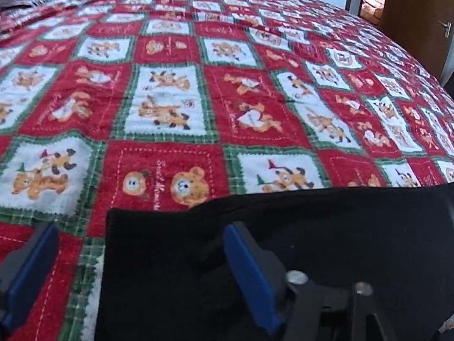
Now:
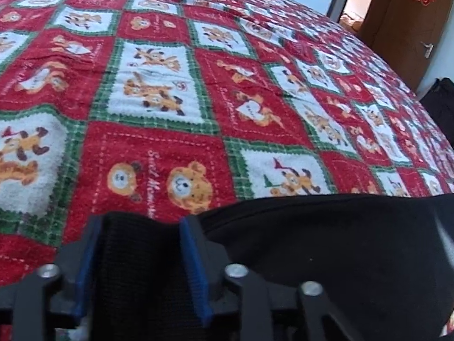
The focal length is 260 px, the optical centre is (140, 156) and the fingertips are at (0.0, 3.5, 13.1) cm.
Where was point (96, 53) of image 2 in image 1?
[116, 80]
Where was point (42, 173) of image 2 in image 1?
[71, 184]
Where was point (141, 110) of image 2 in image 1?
[152, 128]
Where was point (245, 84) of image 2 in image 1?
[248, 95]
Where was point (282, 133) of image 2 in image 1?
[279, 137]
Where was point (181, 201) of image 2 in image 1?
[182, 199]
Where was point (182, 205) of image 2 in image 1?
[182, 201]
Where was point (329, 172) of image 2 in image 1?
[325, 168]
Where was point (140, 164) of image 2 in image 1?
[149, 172]
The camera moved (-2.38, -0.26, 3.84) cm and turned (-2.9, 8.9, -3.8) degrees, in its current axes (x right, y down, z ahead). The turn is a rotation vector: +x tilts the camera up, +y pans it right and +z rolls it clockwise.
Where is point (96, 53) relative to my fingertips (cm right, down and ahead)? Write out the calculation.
In image 1: (116, 80)
Lens distortion: too large to triangulate
Depth: about 24.9 cm
Right of the camera: about -4.5 cm
Down from the camera: about -10.5 cm
Offset = (right, down, depth) - fingertips = (-4.5, -10.5, 24.9) - (0.0, 3.5, 13.1) = (-4.5, -14.0, 11.8) cm
Is that point where the fingertips would close? no
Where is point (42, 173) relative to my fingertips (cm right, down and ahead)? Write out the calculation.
In image 1: (71, 184)
Lens distortion: too large to triangulate
Depth: about 13.6 cm
Right of the camera: about -5.4 cm
Down from the camera: about 1.0 cm
Offset = (right, down, depth) - fingertips = (-5.4, 1.0, 13.6) - (0.0, 3.5, 13.1) = (-5.4, -2.5, 0.5) cm
Is that point where the fingertips would close? no
